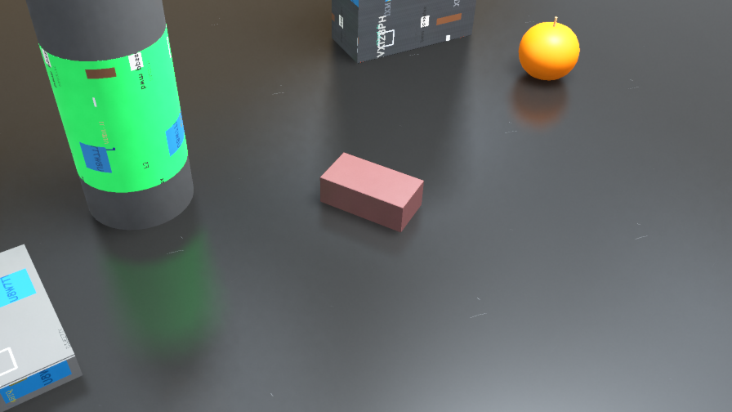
Query: Which object, point (46,341) or point (177,208), has more distance to the camera? Use a full sentence.
Result: Comparing how far point (46,341) and point (177,208) are from the camera, the farther is point (177,208).
Query: depth from camera for the block located at (372,191)
Use a full sentence.
Result: The block located at (372,191) is at a depth of 586 millimeters.
Query: Distance of point (31,373) from the lens? Use a full sentence.
Result: Looking through the camera, point (31,373) is about 453 millimeters away.
Query: Distance from point (177,208) to point (349,42)? Tell me briefly.
Result: Straight-line distance, point (349,42) to point (177,208): 303 millimeters.
Query: Note to self: check how much farther point (349,42) is from the camera than point (73,363). Use a full sentence.
Result: The extra depth of point (349,42) over point (73,363) is 326 millimeters.
Query: How far are point (31,373) and the block located at (372,191) from each other? Use a full sentence.
Result: Point (31,373) and the block located at (372,191) are 280 millimeters apart.
